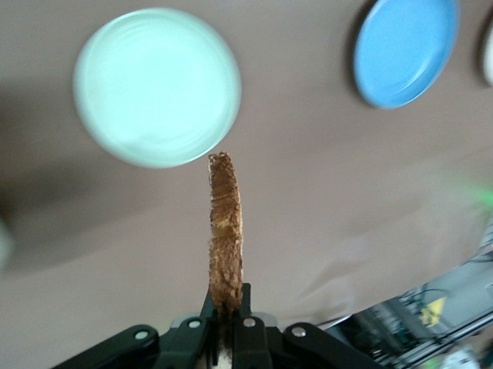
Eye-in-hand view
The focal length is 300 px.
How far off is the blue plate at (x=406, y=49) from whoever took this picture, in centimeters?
~50.8 cm.
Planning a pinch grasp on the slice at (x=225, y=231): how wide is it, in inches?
~0.6 in.
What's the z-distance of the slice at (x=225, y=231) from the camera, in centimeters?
~14.2 cm.
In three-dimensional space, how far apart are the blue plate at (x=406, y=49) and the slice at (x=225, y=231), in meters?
~0.529 m.
